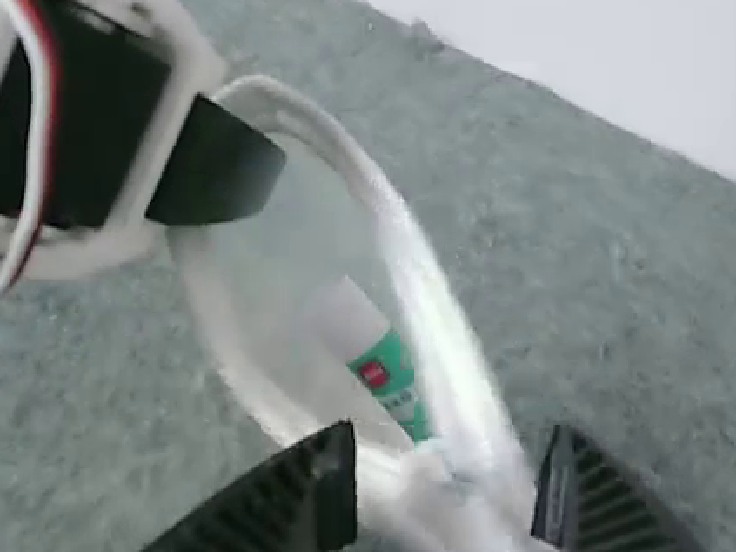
What's the depth to the point at [25, 47]?
1) 2.7 inches
2) 5.0 inches
2
What's the depth of the point at [93, 462] in this frame?
1) 13.3 inches
2) 24.1 inches
3) 7.3 inches
4) 4.0 inches
1
Depth reading at the point at [526, 222]?
1) 16.4 inches
2) 30.0 inches
3) 55.1 inches
4) 8.9 inches
1
